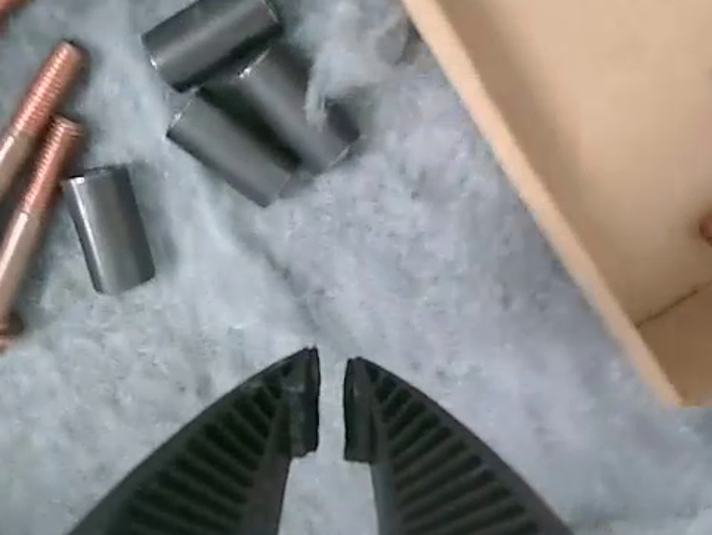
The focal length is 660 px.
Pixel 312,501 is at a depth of 238 millimetres.
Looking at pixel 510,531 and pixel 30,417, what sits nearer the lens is pixel 510,531.
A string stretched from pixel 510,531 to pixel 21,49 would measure 184 millimetres.
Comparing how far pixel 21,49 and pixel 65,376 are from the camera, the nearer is pixel 21,49.
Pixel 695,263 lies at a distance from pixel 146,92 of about 181 millimetres.
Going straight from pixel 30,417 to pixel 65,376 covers 20 millimetres.
